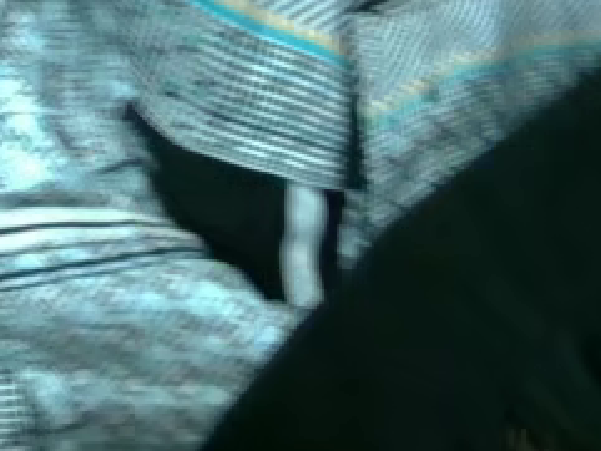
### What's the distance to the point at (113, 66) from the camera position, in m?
About 0.139 metres from the camera.

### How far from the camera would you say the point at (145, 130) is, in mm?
Around 144 millimetres.

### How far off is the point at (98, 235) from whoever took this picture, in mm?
131 millimetres from the camera.

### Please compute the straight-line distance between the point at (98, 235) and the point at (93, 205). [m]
The distance is about 0.006 metres.

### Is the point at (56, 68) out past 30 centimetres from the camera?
No.

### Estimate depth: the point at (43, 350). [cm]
Maybe 12.9 centimetres.

